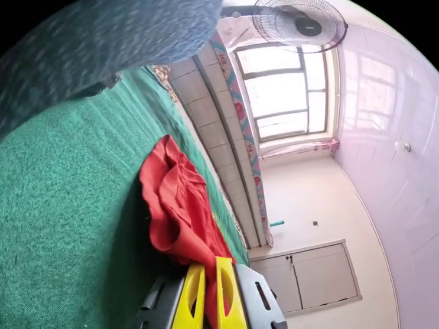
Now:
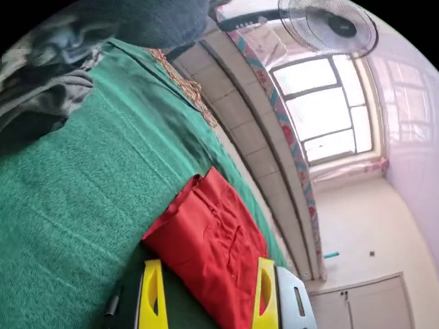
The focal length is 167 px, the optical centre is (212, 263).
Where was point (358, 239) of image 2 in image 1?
[302, 210]
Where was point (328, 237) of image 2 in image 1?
[274, 207]
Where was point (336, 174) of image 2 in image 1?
[286, 151]
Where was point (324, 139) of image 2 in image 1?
[278, 117]
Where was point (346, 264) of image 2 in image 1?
[291, 231]
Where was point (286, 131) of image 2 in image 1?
[238, 108]
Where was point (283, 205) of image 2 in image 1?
[231, 174]
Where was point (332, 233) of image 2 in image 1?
[278, 204]
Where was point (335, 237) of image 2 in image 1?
[281, 207]
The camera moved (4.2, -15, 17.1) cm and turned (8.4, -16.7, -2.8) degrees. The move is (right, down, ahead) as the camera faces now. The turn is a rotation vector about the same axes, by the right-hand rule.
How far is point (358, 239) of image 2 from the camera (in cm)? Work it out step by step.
In image 1: (302, 210)
Lens distortion: too large to triangulate
Depth by eye ≈ 293.0 cm
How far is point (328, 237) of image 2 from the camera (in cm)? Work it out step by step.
In image 1: (274, 207)
Lens distortion: too large to triangulate
Depth by eye ≈ 342.2 cm
